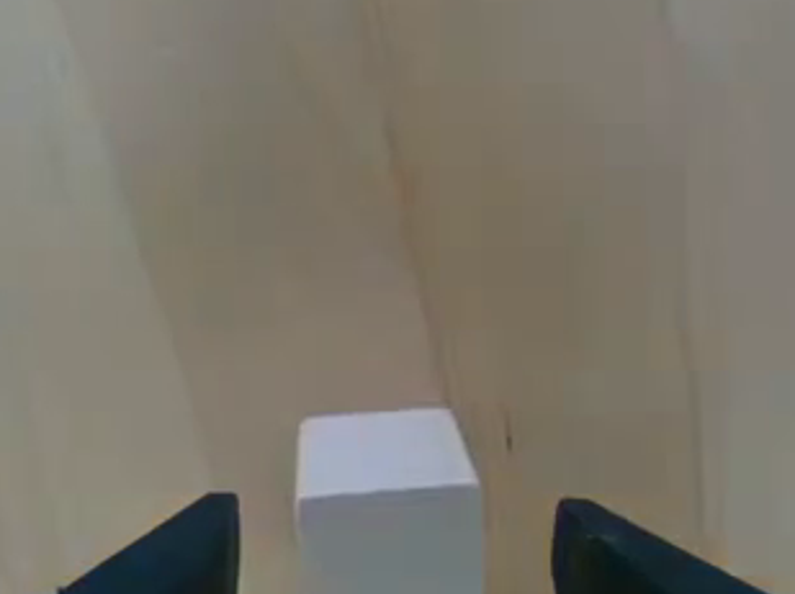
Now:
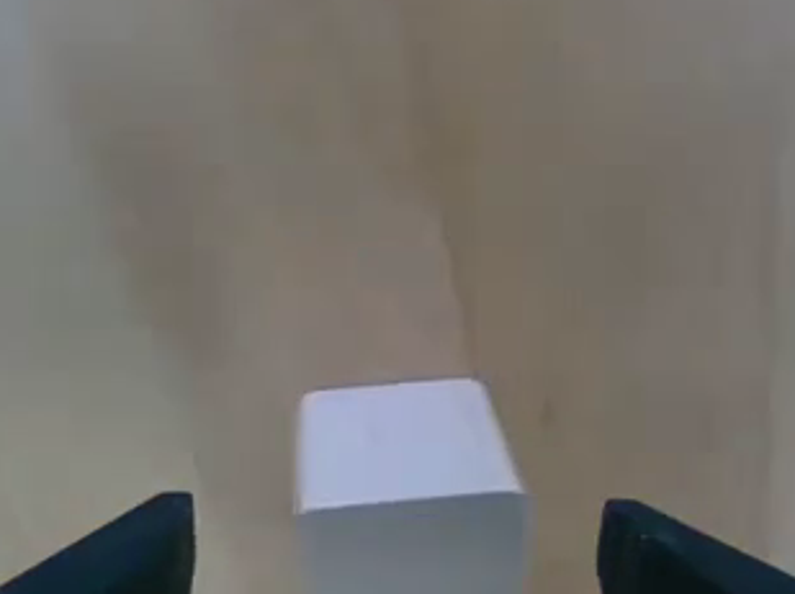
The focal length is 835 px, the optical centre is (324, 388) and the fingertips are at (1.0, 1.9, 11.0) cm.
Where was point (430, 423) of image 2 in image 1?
[407, 435]
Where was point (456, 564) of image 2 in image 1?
[429, 547]
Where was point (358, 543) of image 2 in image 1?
[344, 536]
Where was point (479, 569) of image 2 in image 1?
[448, 552]
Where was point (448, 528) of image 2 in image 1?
[421, 513]
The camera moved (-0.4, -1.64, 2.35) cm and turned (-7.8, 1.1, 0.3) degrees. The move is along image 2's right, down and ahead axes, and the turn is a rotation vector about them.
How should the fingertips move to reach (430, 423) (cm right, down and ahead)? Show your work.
Match in image 1: (407, 435)
Lens distortion: small
Without the rotation = (407, 435) rotated by (7.8, -1.1, -0.3) degrees = (391, 321)
Parallax in y = 321 - 423 = -102 px
Pixels from centre = 321 - 388 = -67 px
Depth = (focal length * move down - pixels from centre * move ahead) / parallax = (835 * (-1.64) - (-67) * 2.35) / (-102) = (-1369.4 - (-157.45)) / (-102) = -1211.95 / (-102) = 11.9 cm
Right of the camera = (x - centre x) * depth / focal length = (430 - 324) * 11.9 / 835 = 1.5 cm
Down from the camera = (y - centre y) * depth / focal length = (423 - 388) * 11.9 / 835 = 0.5 cm
Offset = (right, down, depth) - fingertips = (1.5, 0.5, 11.9) - (1.0, 1.9, 11.0) = (0.5, -1.4, 0.9) cm
Between the fingers? maybe
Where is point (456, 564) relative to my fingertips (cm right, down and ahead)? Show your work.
Match in image 1: (429, 547)
Lens distortion: small
Without the rotation = (429, 547) rotated by (7.8, -1.1, -0.3) degrees = (412, 431)
Parallax in y = 431 - 564 = -133 px
Pixels from centre = 431 - 388 = 43 px
Depth = (focal length * move down - pixels from centre * move ahead) / parallax = (835 * (-1.64) - 43 * 2.35) / (-133) = (-1369.4 - 101.05) / (-133) = -1470.45 / (-133) = 11.1 cm
Right of the camera = (x - centre x) * depth / focal length = (456 - 324) * 11.1 / 835 = 1.8 cm
Down from the camera = (y - centre y) * depth / focal length = (564 - 388) * 11.1 / 835 = 2.3 cm
Offset = (right, down, depth) - fingertips = (1.8, 2.3, 11.1) - (1.0, 1.9, 11.0) = (0.8, 0.4, 0.1) cm
Between the fingers? yes
